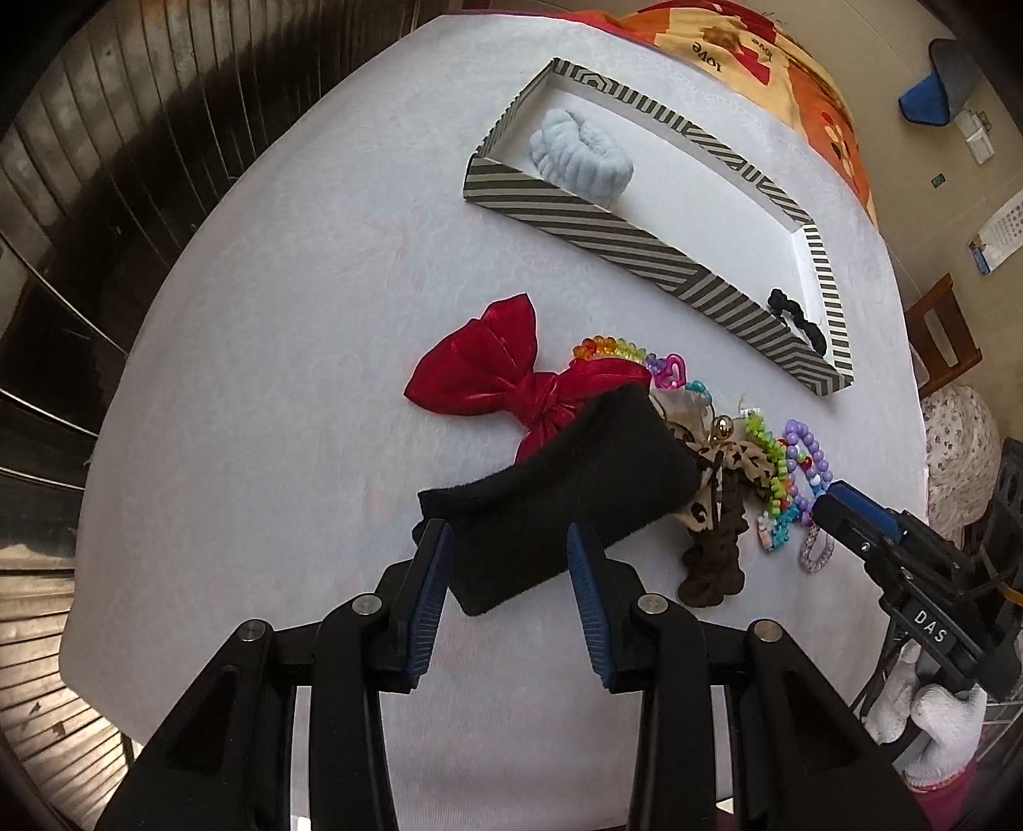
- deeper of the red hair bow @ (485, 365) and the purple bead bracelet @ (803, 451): purple bead bracelet
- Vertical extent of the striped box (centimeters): 3.3
